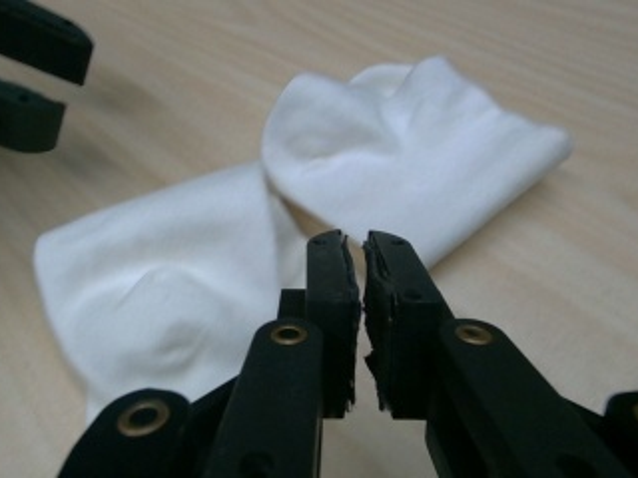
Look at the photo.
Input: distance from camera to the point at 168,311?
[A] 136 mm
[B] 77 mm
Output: [A]
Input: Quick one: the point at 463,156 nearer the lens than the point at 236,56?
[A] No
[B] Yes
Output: [B]
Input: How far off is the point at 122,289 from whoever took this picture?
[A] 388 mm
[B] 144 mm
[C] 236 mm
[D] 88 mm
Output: [B]
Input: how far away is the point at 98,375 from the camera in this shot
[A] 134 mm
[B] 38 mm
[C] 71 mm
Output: [A]
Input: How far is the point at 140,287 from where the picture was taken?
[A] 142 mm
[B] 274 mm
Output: [A]
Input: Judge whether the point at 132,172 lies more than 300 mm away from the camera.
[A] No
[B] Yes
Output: [A]
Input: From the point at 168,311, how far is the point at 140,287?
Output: 14 mm
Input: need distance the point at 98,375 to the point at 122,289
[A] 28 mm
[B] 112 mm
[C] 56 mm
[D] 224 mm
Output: [A]
